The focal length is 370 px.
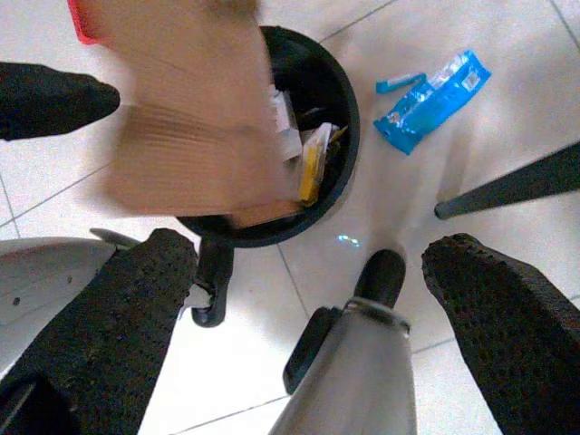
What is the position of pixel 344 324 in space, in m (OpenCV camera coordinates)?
(0.040, 0.078, 0.258)

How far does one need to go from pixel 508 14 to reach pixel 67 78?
636 millimetres

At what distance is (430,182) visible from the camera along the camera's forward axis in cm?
58.6

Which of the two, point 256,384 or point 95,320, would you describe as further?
point 256,384

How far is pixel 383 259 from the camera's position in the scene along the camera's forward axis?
582mm

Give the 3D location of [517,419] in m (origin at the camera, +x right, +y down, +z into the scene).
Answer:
(0.045, 0.040, 0.071)

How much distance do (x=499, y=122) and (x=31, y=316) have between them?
62.6 cm

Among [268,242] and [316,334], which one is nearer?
[316,334]

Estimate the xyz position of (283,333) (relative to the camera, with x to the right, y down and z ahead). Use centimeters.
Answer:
(-0.9, 20.9, 64.2)

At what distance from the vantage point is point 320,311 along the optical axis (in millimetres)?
289

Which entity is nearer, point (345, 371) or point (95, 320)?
point (95, 320)

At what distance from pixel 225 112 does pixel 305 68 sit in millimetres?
259

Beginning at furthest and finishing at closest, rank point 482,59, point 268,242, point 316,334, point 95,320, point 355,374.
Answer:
point 482,59 > point 268,242 > point 316,334 > point 355,374 > point 95,320

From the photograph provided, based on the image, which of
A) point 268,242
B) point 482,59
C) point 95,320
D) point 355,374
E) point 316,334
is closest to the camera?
point 95,320

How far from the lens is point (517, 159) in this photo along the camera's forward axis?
55.1 centimetres

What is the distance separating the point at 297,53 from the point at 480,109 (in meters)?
0.304

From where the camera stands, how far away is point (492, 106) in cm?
56.0

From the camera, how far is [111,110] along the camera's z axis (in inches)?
7.77

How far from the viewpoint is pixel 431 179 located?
585 mm

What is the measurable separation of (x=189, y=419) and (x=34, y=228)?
1.717ft

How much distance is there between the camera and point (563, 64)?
53.8cm

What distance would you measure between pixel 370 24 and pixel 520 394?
65.6cm

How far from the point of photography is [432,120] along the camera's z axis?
1.846 ft
